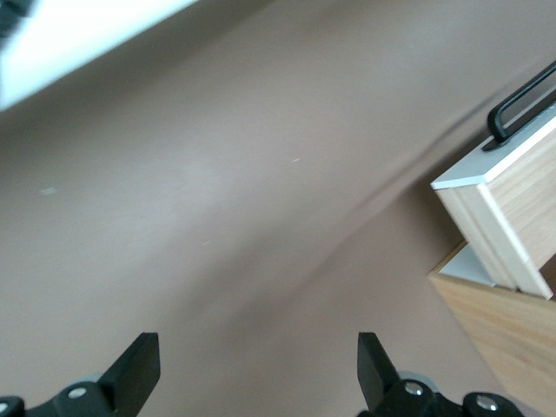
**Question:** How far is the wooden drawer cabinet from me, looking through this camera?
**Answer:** 0.412 m

